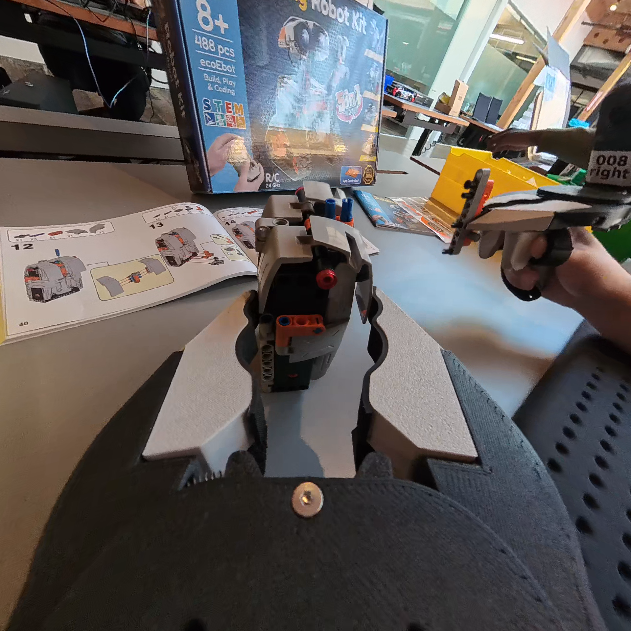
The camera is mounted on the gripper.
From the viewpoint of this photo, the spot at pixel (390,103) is 2.164 meters away.
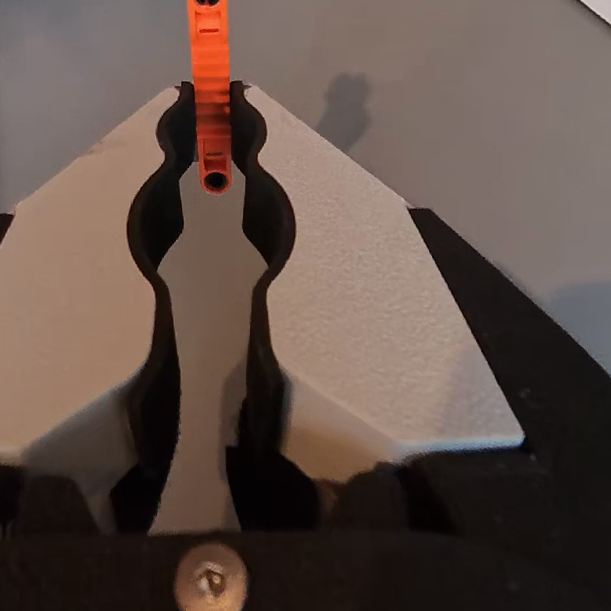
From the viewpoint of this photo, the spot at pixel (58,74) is 0.271 meters away.
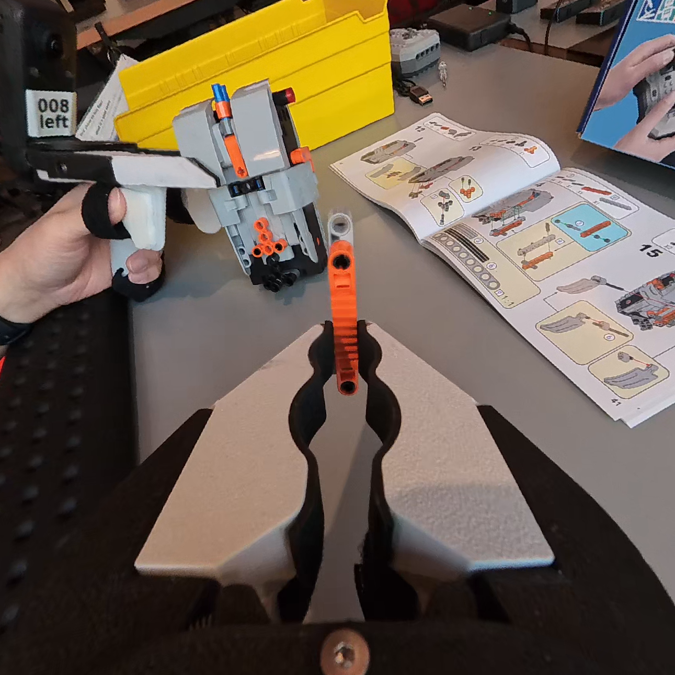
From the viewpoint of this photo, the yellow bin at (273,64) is 0.416 meters away.
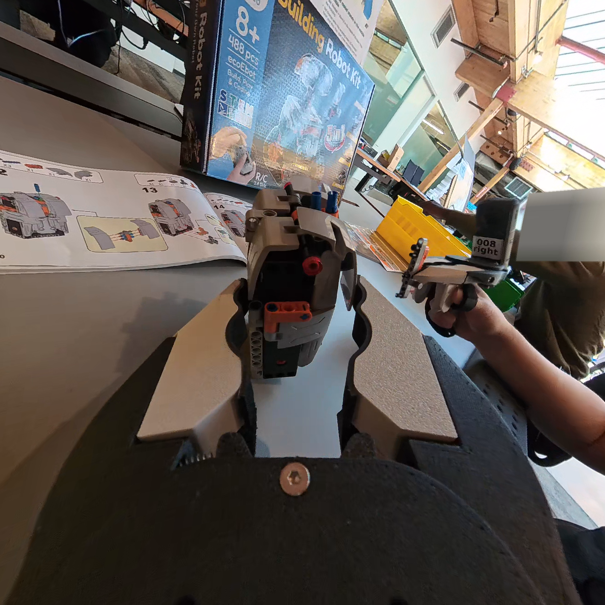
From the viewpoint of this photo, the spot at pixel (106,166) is 0.250 meters away.
